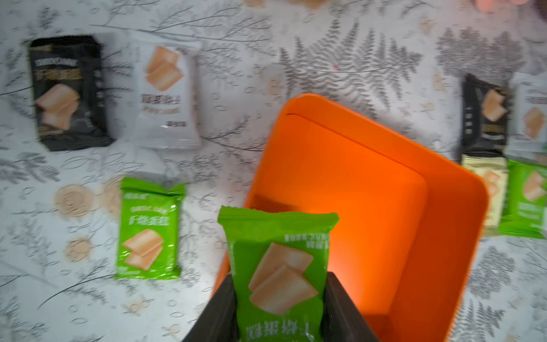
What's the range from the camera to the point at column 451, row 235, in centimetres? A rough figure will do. 17cm
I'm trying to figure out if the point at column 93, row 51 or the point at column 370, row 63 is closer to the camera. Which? the point at column 93, row 51
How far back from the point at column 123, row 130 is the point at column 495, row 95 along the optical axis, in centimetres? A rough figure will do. 4cm
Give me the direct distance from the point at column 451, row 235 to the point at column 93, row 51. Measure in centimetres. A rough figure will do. 33cm
